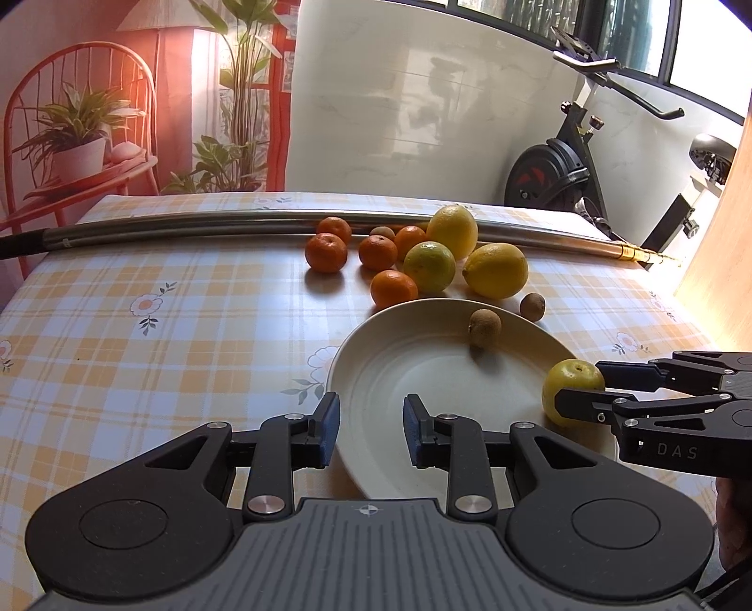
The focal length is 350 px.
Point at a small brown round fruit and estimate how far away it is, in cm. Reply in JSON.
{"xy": [484, 329], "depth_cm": 26.0}
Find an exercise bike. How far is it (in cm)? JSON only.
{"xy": [554, 175], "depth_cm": 111.4}
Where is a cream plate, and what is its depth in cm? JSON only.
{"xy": [411, 347], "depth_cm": 25.5}
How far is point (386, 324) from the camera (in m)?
0.248
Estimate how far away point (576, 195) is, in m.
1.036
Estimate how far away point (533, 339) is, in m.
0.263
